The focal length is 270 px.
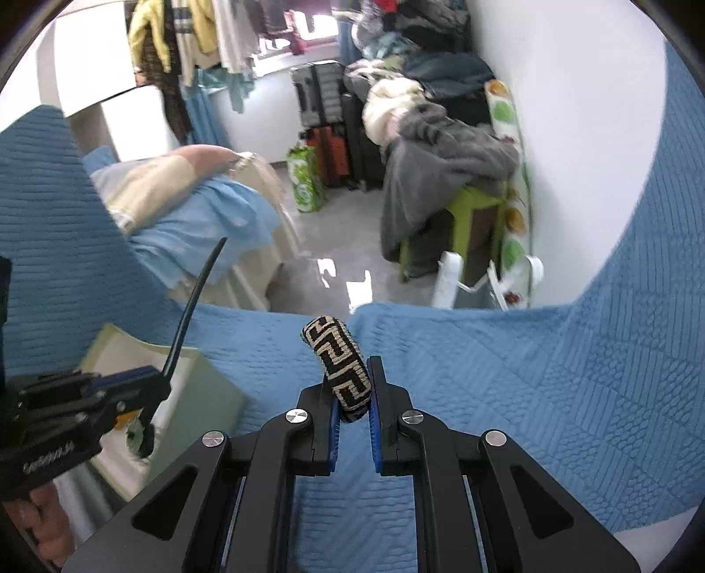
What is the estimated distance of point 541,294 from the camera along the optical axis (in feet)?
2.018

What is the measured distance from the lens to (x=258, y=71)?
58.11 inches

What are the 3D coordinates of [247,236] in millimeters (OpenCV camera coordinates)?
(-274, -155, 679)

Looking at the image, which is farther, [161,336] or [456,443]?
[161,336]

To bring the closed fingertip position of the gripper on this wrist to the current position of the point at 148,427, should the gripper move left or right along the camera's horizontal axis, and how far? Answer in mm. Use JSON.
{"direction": "left", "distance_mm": 127}

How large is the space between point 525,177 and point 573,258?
34.8 centimetres

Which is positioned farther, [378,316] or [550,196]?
[550,196]

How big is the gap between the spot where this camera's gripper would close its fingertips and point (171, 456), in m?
0.207

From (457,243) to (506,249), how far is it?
0.180 m

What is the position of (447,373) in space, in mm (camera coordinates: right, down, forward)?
(117, 96, 303)

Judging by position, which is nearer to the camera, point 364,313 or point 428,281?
point 364,313

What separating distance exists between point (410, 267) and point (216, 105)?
7.374 feet

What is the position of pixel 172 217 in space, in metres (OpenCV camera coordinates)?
(-0.378, -0.162, 0.471)

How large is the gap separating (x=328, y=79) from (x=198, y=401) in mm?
1577

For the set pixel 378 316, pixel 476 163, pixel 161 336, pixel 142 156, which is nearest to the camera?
pixel 378 316

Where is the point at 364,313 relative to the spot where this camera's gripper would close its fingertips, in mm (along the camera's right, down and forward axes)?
(19, -9, 248)

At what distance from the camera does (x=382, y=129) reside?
999mm

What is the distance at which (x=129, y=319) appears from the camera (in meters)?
0.353

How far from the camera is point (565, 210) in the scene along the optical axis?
0.462 m

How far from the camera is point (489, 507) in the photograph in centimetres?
4.5

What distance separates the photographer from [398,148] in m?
0.706

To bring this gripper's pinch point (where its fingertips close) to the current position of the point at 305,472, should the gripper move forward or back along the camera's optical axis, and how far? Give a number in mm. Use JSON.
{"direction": "back", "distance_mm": 65}

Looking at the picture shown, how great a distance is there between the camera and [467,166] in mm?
512

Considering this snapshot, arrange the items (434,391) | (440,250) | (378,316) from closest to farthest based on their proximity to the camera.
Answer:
(434,391)
(378,316)
(440,250)

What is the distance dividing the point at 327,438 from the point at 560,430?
32.3 centimetres

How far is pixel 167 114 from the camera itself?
1.112 meters

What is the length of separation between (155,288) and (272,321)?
252mm
